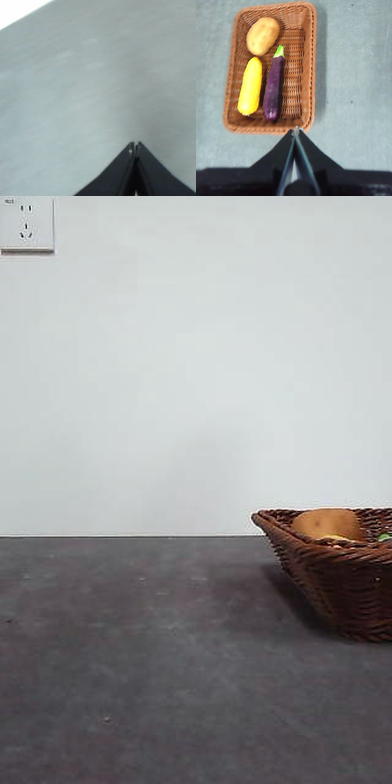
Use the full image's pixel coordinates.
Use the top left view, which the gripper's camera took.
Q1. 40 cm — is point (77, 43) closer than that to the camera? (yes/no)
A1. no

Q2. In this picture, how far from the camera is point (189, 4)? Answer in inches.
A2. 24.3

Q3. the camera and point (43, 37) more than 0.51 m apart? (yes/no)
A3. yes

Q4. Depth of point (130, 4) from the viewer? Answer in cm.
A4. 68.5

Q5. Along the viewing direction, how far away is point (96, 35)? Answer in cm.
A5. 68.0

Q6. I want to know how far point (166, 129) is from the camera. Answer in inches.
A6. 19.9

